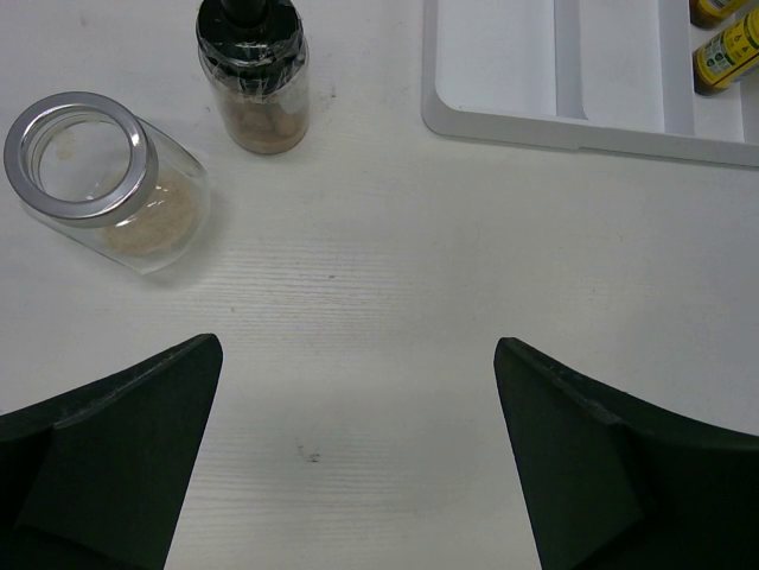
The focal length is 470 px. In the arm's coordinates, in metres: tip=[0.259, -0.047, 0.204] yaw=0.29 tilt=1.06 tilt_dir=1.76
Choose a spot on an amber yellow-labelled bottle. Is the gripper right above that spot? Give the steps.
Amber yellow-labelled bottle: at (728, 56)
Going straight down, the gripper lands at: (322, 360)
Offset right in the picture ≈ 0.318 m
Offset up in the picture ≈ 0.243 m
Picture right, in the arm's axes = (cos(yaw), sin(yaw)) = (cos(0.29), sin(0.29)) = (0.958, 0.286)
Picture up, in the arm's axes = (-sin(yaw), cos(yaw)) = (-0.286, 0.958)
Move = offset right × picture right + offset up × picture up = 0.318 × (0.958, 0.286) + 0.243 × (-0.286, 0.958) = (0.235, 0.324) m
Target = tip + move = (0.259, -0.047) + (0.235, 0.324) = (0.494, 0.277) m
Length of the move = √(0.235² + 0.324²) = 0.400 m
Lined up (within 0.02 m)? 0.400 ≥ 0.02, so no
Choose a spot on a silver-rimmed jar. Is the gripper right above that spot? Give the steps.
Silver-rimmed jar: at (90, 169)
Going straight down, the gripper lands at: (322, 360)
Offset right in the picture ≈ -0.125 m
Offset up in the picture ≈ 0.092 m
Picture right, in the arm's axes = (cos(yaw), sin(yaw)) = (cos(0.29), sin(0.29)) = (0.958, 0.286)
Picture up, in the arm's axes = (-sin(yaw), cos(yaw)) = (-0.286, 0.958)
Move = offset right × picture right + offset up × picture up = -0.125 × (0.958, 0.286) + 0.092 × (-0.286, 0.958) = (-0.146, 0.052) m
Target = tip + move = (0.259, -0.047) + (-0.146, 0.052) = (0.113, 0.005) m
Length of the move = √((-0.146)² + 0.052²) = 0.155 m
Lined up (within 0.02 m)? 0.155 ≥ 0.02, so no
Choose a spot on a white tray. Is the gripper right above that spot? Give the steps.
White tray: at (560, 74)
Going straight down, the gripper lands at: (322, 360)
Offset right in the picture ≈ 0.194 m
Offset up in the picture ≈ 0.240 m
Picture right, in the arm's axes = (cos(yaw), sin(yaw)) = (cos(0.29), sin(0.29)) = (0.958, 0.286)
Picture up, in the arm's axes = (-sin(yaw), cos(yaw)) = (-0.286, 0.958)
Move = offset right × picture right + offset up × picture up = 0.194 × (0.958, 0.286) + 0.240 × (-0.286, 0.958) = (0.117, 0.285) m
Target = tip + move = (0.259, -0.047) + (0.117, 0.285) = (0.376, 0.238) m
Length of the move = √(0.117² + 0.285²) = 0.308 m
Lined up (within 0.02 m)? 0.308 ≥ 0.02, so no
